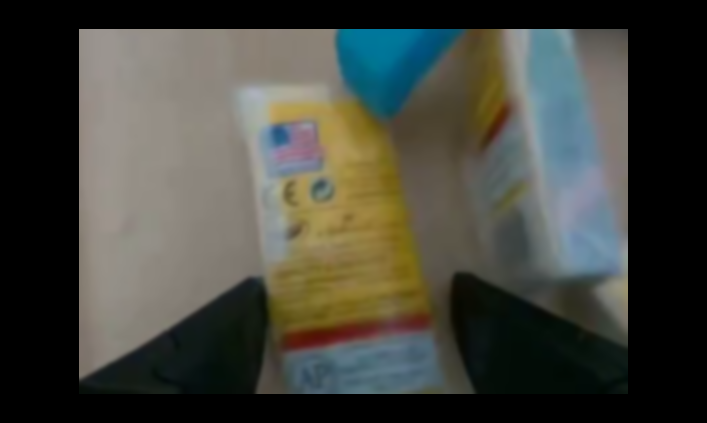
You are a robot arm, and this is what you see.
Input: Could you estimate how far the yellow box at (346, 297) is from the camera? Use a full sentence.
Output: The range from the camera to the yellow box at (346, 297) is 3.9 inches.
